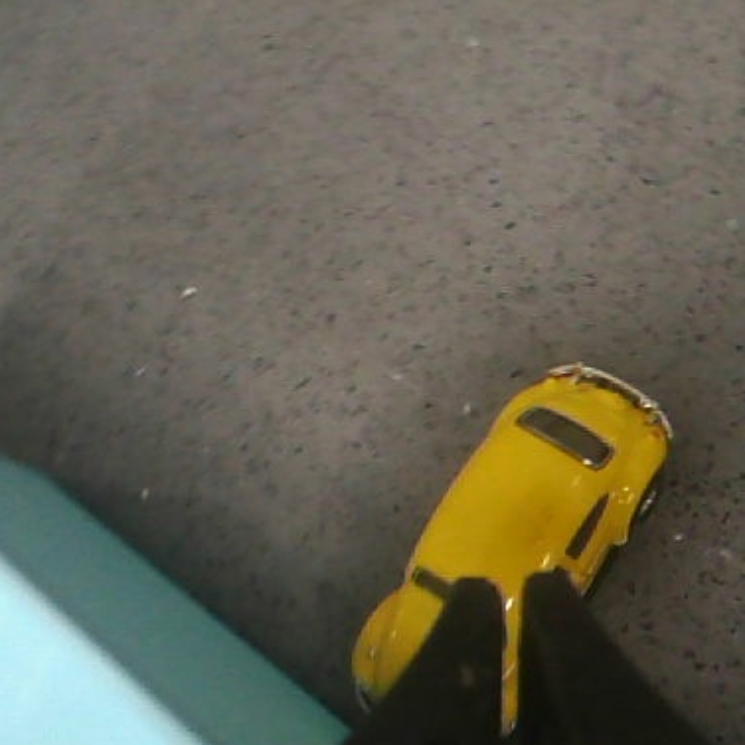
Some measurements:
the yellow beetle forward separation from fingertips along the approach axis (m): 0.125
side offset from the jaws to the yellow beetle (m; count right as positive): 0.015
